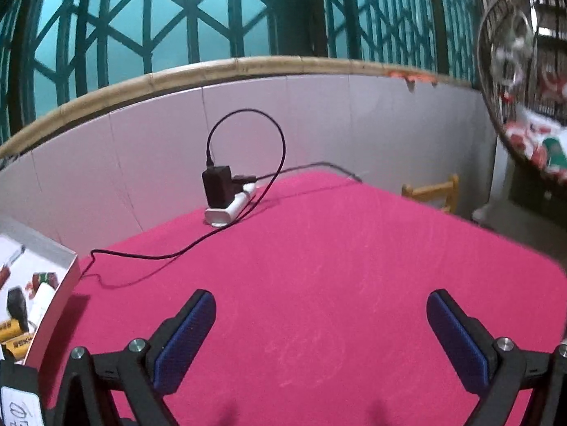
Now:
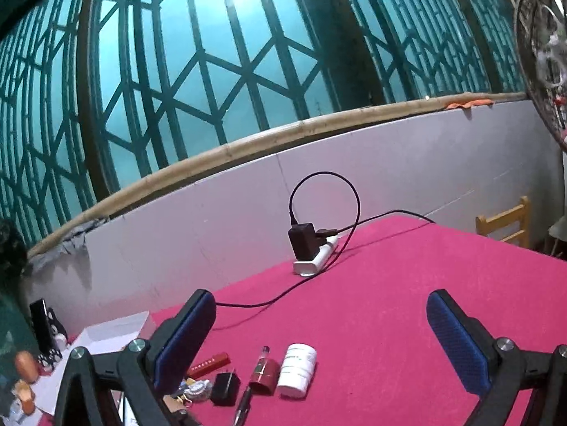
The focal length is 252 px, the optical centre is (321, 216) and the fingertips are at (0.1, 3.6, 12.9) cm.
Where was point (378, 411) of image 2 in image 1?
[323, 389]
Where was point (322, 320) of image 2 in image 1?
[242, 278]
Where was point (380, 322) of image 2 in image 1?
[313, 284]
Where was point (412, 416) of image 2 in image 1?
[363, 396]
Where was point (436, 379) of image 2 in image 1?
[386, 350]
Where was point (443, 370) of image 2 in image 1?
[392, 341]
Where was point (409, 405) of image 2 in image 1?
[357, 382]
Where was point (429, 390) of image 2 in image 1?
[379, 365]
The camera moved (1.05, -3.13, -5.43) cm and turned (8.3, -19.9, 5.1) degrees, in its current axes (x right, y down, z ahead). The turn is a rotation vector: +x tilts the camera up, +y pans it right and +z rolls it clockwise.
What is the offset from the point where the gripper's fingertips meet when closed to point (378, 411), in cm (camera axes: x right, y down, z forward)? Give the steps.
Same point in image 1: (323, 389)
Lens distortion: too large to triangulate
Depth by eye: about 18.6 cm
Right of the camera: about 5.6 cm
Down from the camera: about 18.9 cm
Offset = (right, down, depth) - fingertips = (5.6, 18.9, 18.6) - (0.1, 3.6, 12.9) = (5.5, 15.3, 5.7) cm
Between the fingers? no
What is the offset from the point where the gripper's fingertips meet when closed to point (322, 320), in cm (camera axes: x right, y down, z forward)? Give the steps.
Same point in image 1: (242, 278)
Lens distortion: too large to triangulate
Depth by eye: about 35.3 cm
Right of the camera: about 0.1 cm
Down from the camera: about 15.4 cm
Offset = (right, down, depth) - fingertips = (0.1, 15.4, 35.3) - (0.1, 3.6, 12.9) = (0.0, 11.8, 22.4) cm
Between the fingers? no
